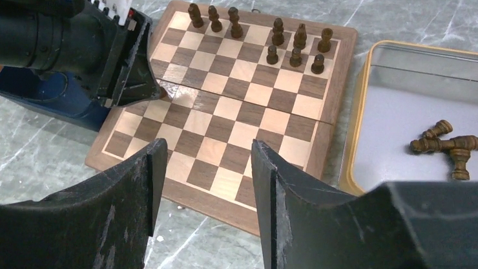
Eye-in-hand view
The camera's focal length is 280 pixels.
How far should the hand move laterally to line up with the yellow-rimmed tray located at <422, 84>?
The side-to-side move that centers the gripper on the yellow-rimmed tray located at <422, 84> is 0.259 meters right.
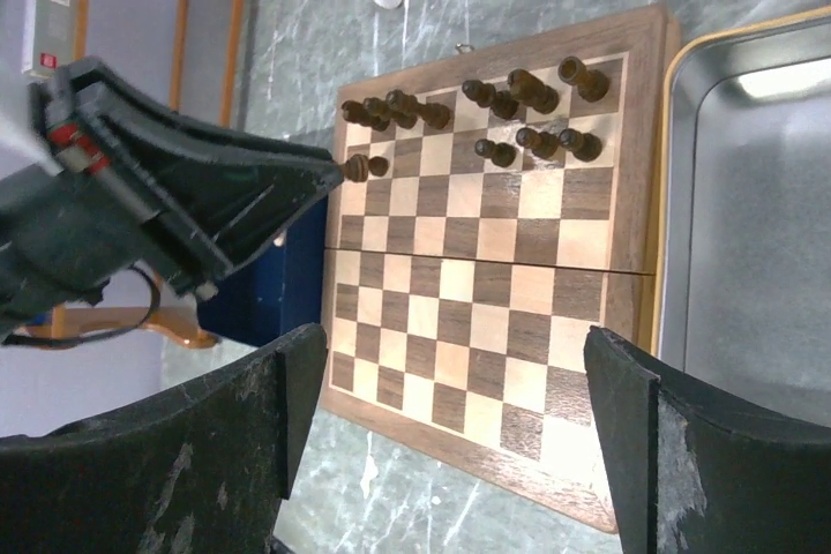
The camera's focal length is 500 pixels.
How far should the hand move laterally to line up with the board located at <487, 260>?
The side-to-side move that centers the gripper on the board located at <487, 260> is 0.014 meters right.
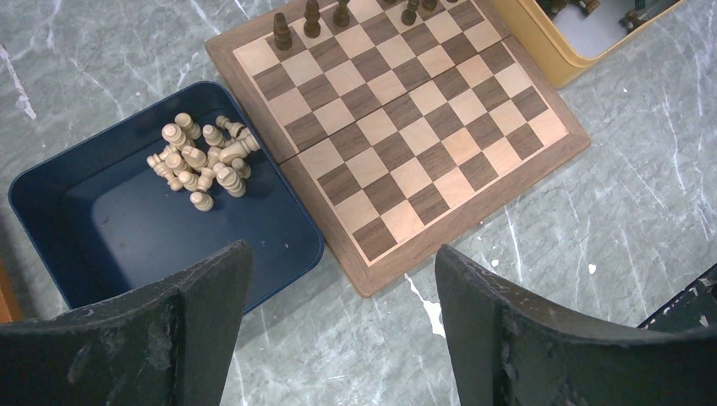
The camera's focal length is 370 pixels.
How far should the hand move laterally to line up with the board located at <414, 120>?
The side-to-side move that centers the gripper on the board located at <414, 120> is 0.060 meters right.
